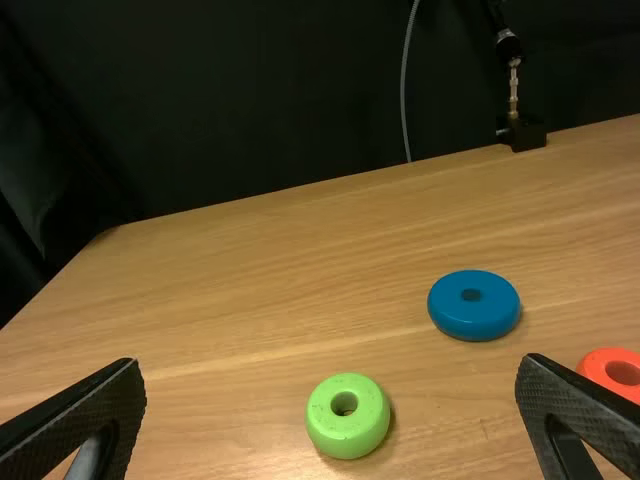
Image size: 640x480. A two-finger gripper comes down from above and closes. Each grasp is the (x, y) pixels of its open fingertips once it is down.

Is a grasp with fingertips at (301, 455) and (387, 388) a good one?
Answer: Yes

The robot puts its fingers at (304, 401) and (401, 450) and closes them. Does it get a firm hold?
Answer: Yes

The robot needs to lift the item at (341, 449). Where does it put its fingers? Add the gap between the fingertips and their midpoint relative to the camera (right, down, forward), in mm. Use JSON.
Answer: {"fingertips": [[292, 440], [406, 404]], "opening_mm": 74, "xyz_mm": [16, 114, 241]}

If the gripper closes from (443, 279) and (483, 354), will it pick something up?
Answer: Yes

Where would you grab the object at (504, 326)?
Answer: [[414, 309], [535, 311]]

